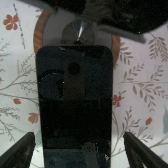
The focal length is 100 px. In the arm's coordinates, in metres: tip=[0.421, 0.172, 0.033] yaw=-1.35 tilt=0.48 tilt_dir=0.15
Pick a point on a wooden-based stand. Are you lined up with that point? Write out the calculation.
Wooden-based stand: at (36, 37)
Spot straight below the gripper: (78, 137)
Error right in the image ≈ -0.044 m
Error up in the image ≈ 0.095 m
Image right, in the arm's axes = (cos(yaw), sin(yaw)) = (cos(-1.35), sin(-1.35)) = (0.219, -0.976)
Image up, in the arm's axes = (-sin(yaw), cos(yaw)) = (0.976, 0.219)
Move = error right × image right + error up × image up = -0.044 × (0.219, -0.976) + 0.095 × (0.976, 0.219) = (0.083, 0.064) m
New position = tip + move = (0.421, 0.172) + (0.083, 0.064) = (0.504, 0.236) m
Distance to move = √(0.083² + 0.064²) = 0.105 m
Lined up (within 0.02 m)? 0.105 ≥ 0.02, so no
